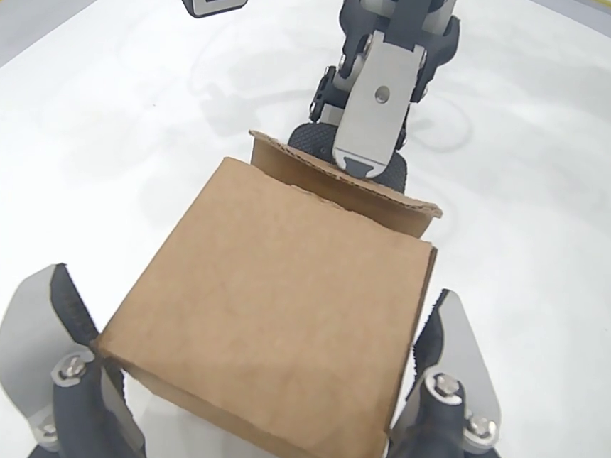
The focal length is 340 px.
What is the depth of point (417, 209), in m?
0.129
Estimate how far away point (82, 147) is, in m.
0.225
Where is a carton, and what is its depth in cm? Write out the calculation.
Pixel: (286, 249)
Edge pixels: (169, 235), (408, 357)
Size in pixels = √((408 − 169)² + (357 − 235)²) = 268 px
Physical size ≈ 8.5 cm
Depth = focal length × physical size / size in pixels = 340 × 8.5 / 268 = 10.8 cm
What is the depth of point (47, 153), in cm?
22.1
